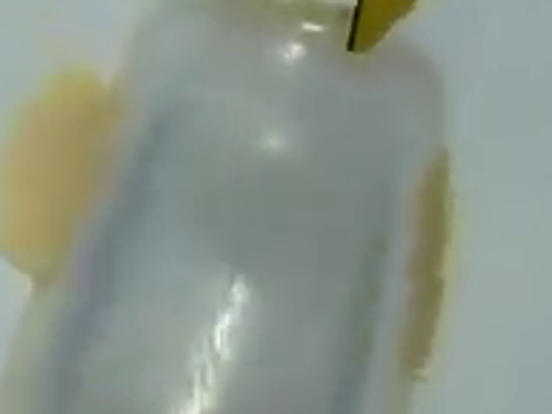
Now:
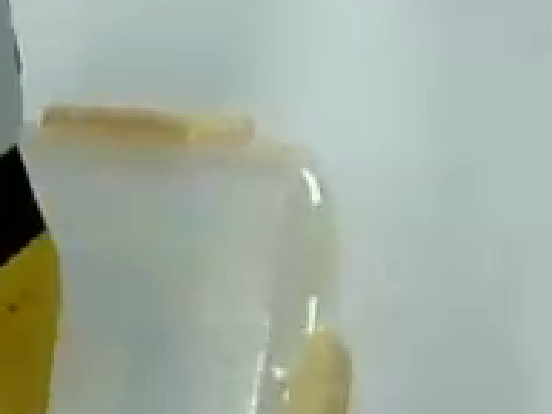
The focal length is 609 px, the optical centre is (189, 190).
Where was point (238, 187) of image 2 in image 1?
[324, 74]
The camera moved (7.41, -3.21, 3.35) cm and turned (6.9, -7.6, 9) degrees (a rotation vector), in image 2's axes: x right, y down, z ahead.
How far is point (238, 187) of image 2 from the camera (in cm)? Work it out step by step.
In image 1: (324, 74)
Lens distortion: small
Corrected for the turn = (324, 74) rotated by (-6.9, 7.6, -9) degrees = (394, 119)
Disparity in x = 394 - 238 = 156 px
Pixels from centre = 394 - 189 = 205 px
Depth = (focal length × move right - pixels from centre × move ahead) / disparity = (609 × 7.41 - 205 × 3.35) / 156 = (4512.69 - 686.75) / 156 = 3825.94 / 156 = 24.5 cm
